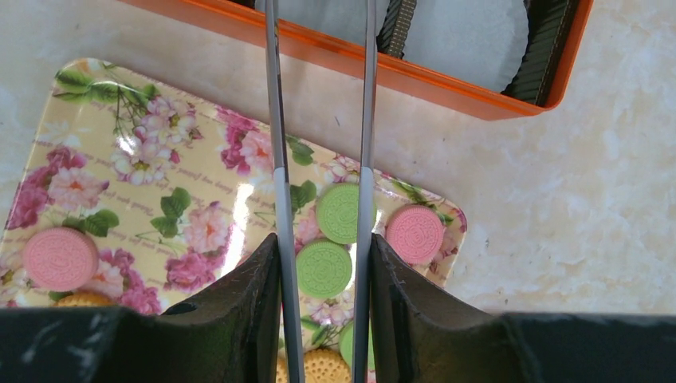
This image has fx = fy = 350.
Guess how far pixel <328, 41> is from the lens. 189 mm
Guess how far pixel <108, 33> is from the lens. 225 mm
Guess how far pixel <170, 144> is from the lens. 236 mm
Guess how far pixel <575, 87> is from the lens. 275 mm
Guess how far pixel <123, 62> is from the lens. 229 mm
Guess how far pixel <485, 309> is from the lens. 291 mm
